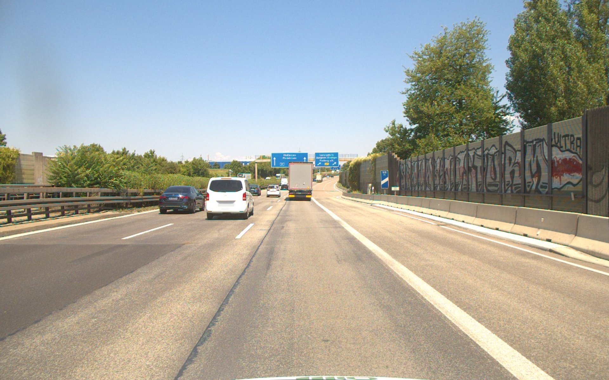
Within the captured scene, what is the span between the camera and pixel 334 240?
14.6m

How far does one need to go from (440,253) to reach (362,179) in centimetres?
5516

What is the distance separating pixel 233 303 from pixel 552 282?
17.6 feet

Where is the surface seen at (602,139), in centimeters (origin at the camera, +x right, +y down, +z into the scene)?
(779, -121, 1364)

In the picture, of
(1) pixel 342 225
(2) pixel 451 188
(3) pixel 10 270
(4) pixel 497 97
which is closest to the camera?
(3) pixel 10 270

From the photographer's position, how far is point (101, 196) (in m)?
25.6

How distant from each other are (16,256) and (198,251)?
3.94 m

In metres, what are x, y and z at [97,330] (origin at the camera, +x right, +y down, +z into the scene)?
(-2.31, 1.49, 5.57)

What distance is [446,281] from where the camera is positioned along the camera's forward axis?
8.50m

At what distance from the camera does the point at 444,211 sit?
941 inches

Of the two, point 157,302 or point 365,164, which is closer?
point 157,302

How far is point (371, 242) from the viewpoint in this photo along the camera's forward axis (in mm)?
14180

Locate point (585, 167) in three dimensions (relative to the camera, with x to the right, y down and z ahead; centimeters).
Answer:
(778, -54, 1442)

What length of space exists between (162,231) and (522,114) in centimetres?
3483

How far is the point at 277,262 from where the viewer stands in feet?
33.8

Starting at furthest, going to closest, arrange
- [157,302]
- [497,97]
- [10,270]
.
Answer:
1. [497,97]
2. [10,270]
3. [157,302]

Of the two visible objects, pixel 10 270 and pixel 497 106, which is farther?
pixel 497 106

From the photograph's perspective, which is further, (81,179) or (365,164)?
(365,164)

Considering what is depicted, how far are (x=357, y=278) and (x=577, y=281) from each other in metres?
3.70

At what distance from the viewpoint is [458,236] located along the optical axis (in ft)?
52.5

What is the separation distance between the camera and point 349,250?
1241cm

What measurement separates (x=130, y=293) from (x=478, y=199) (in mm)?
18882

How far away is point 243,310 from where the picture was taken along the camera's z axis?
253 inches
